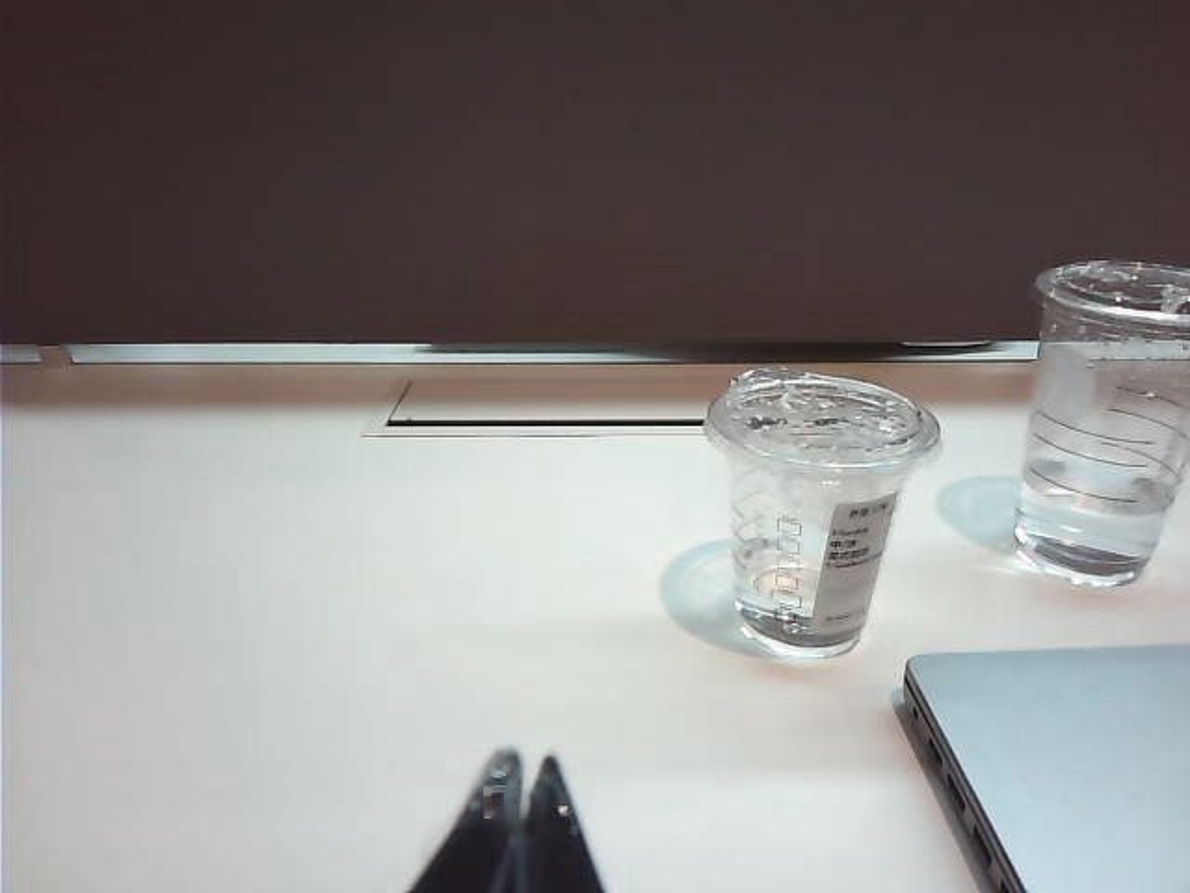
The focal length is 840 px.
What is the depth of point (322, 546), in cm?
47.0
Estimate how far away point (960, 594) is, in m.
0.426
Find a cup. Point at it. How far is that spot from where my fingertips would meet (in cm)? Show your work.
Where the fingertips would meet: at (528, 787), depth ≈ 9.5 cm
Cup: at (819, 516), depth ≈ 34.1 cm
Ahead = object depth - fingertip depth = 34.1 - 9.5 = 24.6 cm
Right of the fingertips ≈ 9.3 cm
Down from the fingertips ≈ -1.1 cm
Total distance = sqrt(ahead^2 + right^2 + down^2) = sqrt(24.6^2 + 9.3^2 + (-1.1)^2) = 26.3 cm
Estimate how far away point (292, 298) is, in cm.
71.5
